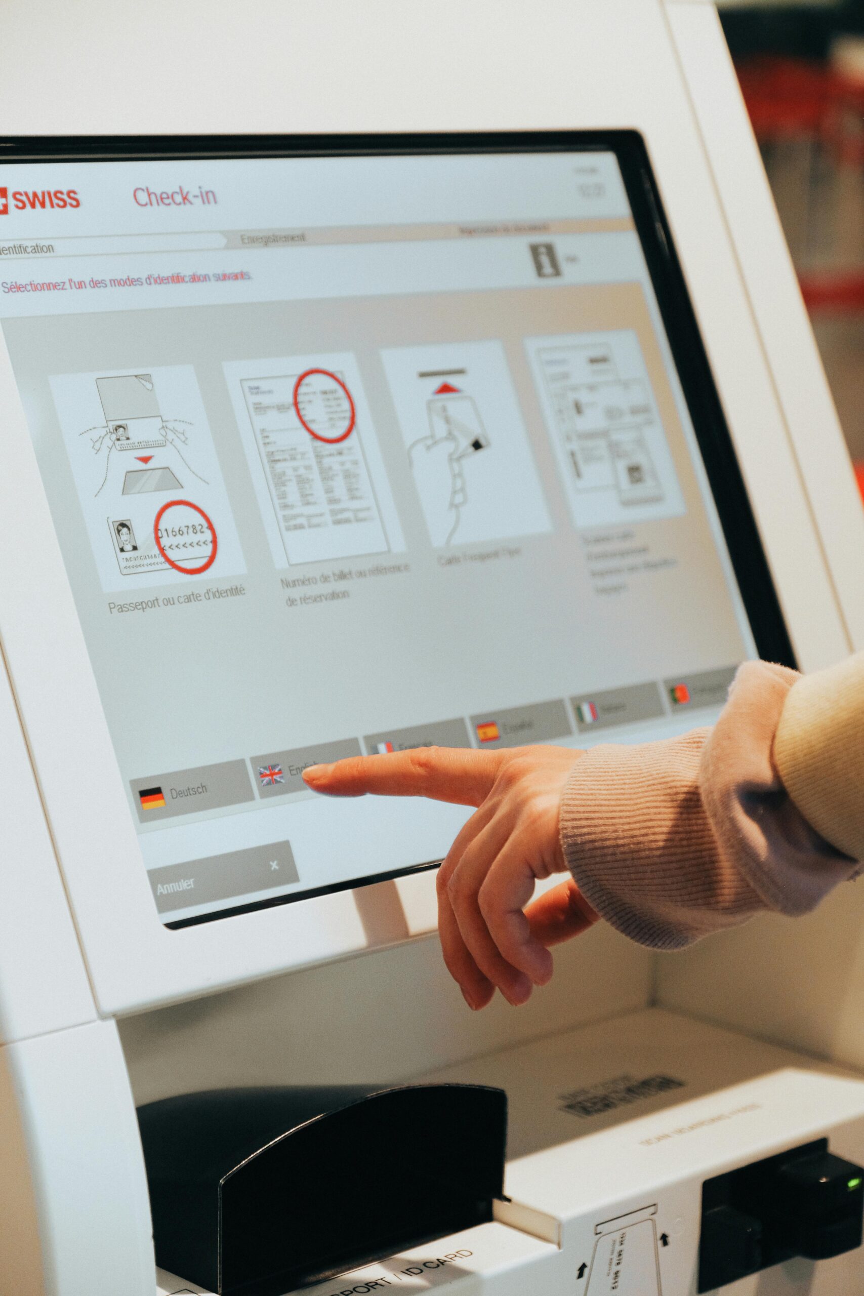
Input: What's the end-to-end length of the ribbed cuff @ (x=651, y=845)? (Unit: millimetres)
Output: 85 millimetres
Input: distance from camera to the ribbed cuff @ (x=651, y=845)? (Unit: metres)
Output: 0.772 metres
